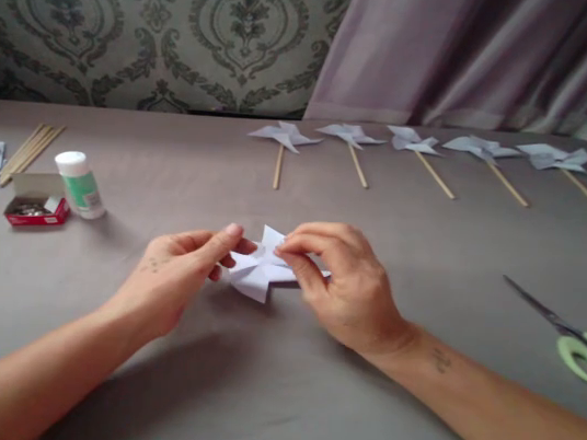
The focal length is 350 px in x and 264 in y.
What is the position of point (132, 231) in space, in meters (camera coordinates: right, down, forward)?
(-0.178, 0.017, 0.365)

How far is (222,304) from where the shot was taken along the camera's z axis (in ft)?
1.005

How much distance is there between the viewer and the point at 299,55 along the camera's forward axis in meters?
0.689

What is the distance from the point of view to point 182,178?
46.1cm

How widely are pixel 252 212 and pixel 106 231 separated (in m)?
0.172

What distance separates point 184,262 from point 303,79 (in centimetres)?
66.2

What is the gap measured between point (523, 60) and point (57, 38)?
33.93 inches

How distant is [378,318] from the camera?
0.253 m

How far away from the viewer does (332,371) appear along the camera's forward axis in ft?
0.917

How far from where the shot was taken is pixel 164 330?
9.28 inches

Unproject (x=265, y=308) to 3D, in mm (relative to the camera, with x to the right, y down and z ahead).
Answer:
(-26, 102, 311)

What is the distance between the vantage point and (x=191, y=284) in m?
0.235

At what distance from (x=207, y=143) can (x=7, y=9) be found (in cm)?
54.3

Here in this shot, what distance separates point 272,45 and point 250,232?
0.547 m

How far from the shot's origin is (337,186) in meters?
0.503

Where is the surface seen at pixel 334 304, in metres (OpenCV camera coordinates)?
(0.026, 0.078, 0.260)

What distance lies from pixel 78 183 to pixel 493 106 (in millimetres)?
761

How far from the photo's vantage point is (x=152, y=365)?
0.250m
